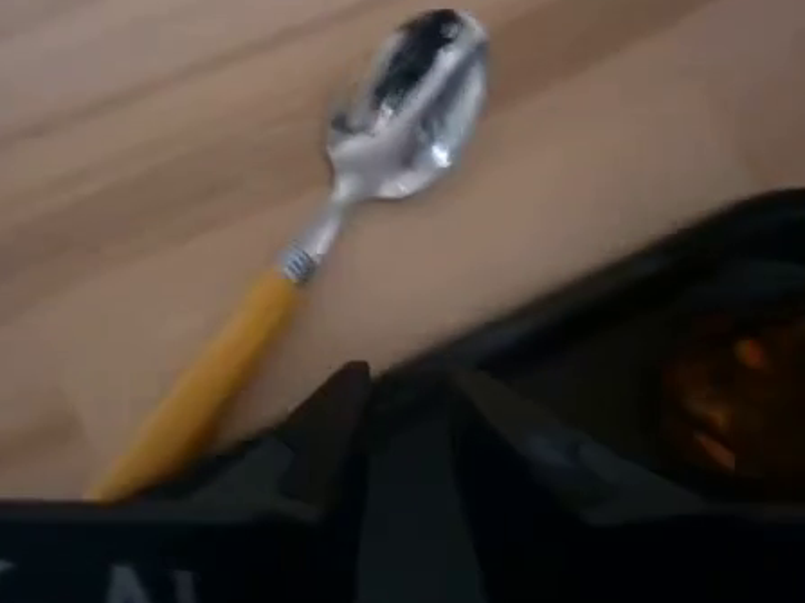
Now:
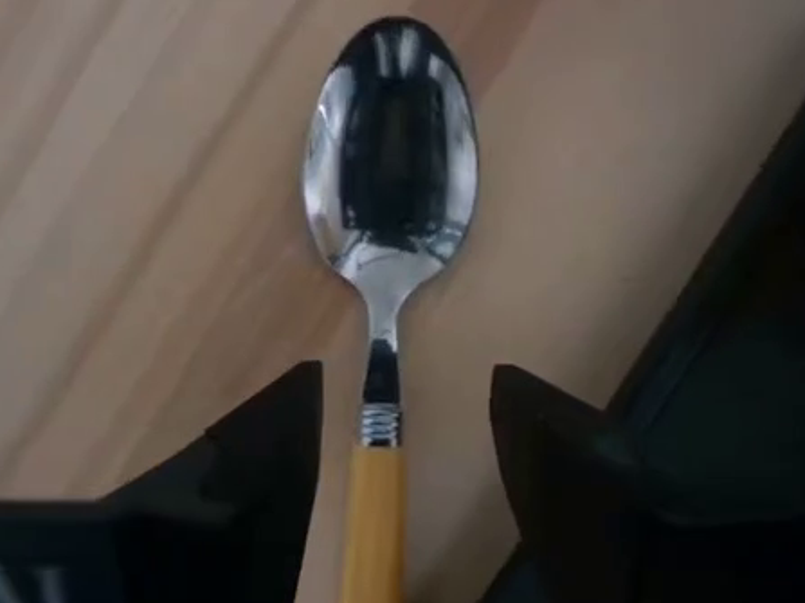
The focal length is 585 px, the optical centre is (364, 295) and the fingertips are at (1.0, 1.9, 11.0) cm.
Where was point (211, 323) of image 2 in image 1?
[221, 135]
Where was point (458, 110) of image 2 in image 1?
[475, 97]
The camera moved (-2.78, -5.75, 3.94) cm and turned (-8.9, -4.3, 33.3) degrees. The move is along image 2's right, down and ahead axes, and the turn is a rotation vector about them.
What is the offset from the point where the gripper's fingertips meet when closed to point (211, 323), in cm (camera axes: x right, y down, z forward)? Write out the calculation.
Same point in image 1: (221, 135)
Lens distortion: small
Without the rotation = (221, 135) rotated by (8.9, 4.3, -33.3) degrees = (168, 139)
Disparity in y = 139 - 323 = -184 px
Pixels from centre = 139 - 295 = -156 px
Depth = (focal length * move down - pixels from centre * move ahead) / disparity = (585 * (-5.75) - (-156) * 3.94) / (-184) = (-3363.75 - (-614.64)) / (-184) = -2749.11 / (-184) = 14.9 cm
Right of the camera = (x - centre x) * depth / focal length = (211 - 364) * 14.9 / 585 = -3.9 cm
Down from the camera = (y - centre y) * depth / focal length = (323 - 295) * 14.9 / 585 = 0.7 cm
From the fingertips = (right, down, depth) - fingertips = (-3.9, 0.7, 14.9) - (1.0, 1.9, 11.0) = (-4.9, -1.2, 3.9) cm
Between the fingers? no
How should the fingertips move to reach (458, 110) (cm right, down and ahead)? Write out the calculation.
Same point in image 1: (475, 97)
Lens distortion: small
Without the rotation = (475, 97) rotated by (8.9, 4.3, -33.3) degrees = (363, -53)
Disparity in y = -53 - 110 = -163 px
Pixels from centre = -53 - 295 = -348 px
Depth = (focal length * move down - pixels from centre * move ahead) / disparity = (585 * (-5.75) - (-348) * 3.94) / (-163) = (-3363.75 - (-1371.12)) / (-163) = -1992.63 / (-163) = 12.2 cm
Right of the camera = (x - centre x) * depth / focal length = (458 - 364) * 12.2 / 585 = 2.0 cm
Down from the camera = (y - centre y) * depth / focal length = (110 - 295) * 12.2 / 585 = -3.9 cm
From the fingertips = (right, down, depth) - fingertips = (2.0, -3.9, 12.2) - (1.0, 1.9, 11.0) = (1.0, -5.8, 1.2) cm
Between the fingers? no
